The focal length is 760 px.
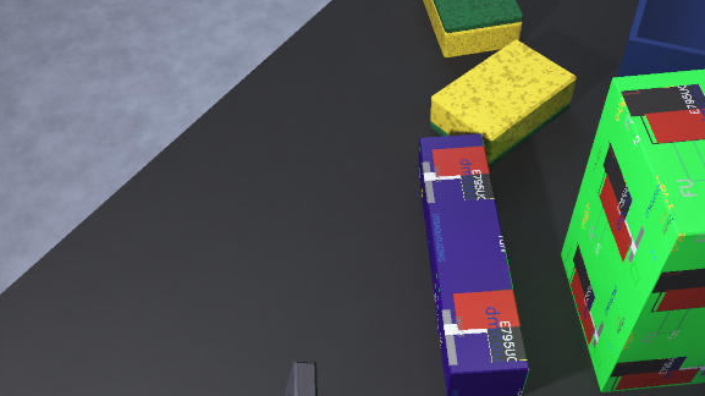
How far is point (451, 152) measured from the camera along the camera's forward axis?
540 millimetres

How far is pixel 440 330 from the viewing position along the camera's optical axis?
478 millimetres

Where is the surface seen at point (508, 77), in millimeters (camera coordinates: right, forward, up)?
(121, 590, 93)

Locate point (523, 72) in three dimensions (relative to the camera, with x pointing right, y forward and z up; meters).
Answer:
(0.133, 0.593, 0.097)

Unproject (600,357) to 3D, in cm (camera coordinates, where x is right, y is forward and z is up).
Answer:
(15.0, 45.5, -9.6)

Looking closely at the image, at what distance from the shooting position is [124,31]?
1791mm

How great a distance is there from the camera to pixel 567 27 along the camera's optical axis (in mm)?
675

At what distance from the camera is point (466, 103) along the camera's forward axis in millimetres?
575

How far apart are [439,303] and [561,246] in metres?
0.112

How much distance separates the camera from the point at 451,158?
536mm

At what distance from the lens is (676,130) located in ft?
1.218

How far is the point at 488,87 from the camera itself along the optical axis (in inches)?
23.02

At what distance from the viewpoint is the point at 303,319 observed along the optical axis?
50.4 cm
